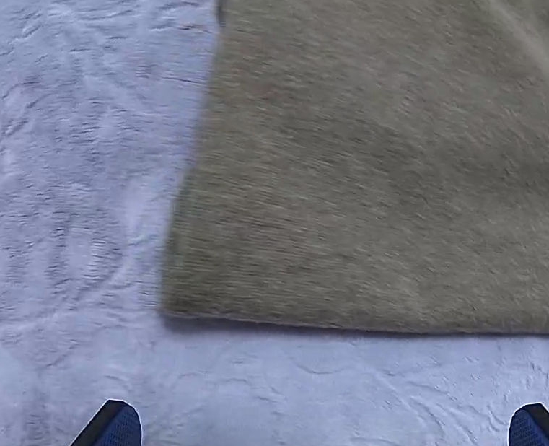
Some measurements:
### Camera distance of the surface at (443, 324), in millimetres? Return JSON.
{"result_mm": 166}

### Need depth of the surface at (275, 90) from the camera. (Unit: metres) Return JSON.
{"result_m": 0.169}

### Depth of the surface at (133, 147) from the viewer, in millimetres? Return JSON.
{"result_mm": 160}

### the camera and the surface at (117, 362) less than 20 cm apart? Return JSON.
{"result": true}

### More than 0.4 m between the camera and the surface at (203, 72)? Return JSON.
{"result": false}

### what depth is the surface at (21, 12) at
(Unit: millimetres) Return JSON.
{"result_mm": 160}

